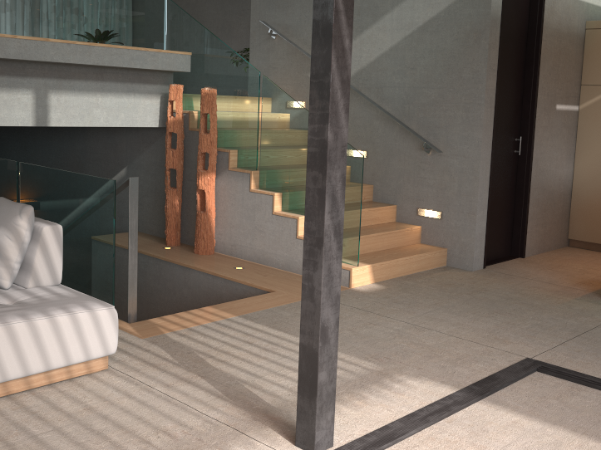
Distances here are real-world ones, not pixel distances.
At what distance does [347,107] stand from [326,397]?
1.27 meters

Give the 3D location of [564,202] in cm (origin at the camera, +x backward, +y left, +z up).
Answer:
(-816, -298, 25)

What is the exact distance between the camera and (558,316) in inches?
217

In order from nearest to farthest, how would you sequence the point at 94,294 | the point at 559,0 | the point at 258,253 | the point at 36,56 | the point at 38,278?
the point at 38,278
the point at 94,294
the point at 36,56
the point at 258,253
the point at 559,0

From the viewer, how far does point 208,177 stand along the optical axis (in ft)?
23.4

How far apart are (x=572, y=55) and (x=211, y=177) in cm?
413

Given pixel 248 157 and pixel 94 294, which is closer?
pixel 94 294

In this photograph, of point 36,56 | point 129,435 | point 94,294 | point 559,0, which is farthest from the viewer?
point 559,0

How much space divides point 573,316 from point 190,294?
132 inches

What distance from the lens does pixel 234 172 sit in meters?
7.09

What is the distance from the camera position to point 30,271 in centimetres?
440

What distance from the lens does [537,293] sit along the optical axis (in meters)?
6.20

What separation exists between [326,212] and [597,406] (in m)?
1.99

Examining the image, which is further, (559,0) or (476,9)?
(559,0)

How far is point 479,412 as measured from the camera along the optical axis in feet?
12.5

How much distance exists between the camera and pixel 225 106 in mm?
7229

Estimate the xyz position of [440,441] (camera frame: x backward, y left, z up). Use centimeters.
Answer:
(-348, -66, -102)

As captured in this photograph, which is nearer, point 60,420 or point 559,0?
point 60,420

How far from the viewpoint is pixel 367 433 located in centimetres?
349

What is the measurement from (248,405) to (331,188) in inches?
52.2

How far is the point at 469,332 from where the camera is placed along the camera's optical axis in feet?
16.6

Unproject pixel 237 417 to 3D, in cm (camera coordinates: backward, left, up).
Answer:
(-364, 30, -93)

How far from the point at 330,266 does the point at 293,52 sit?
18.5 feet
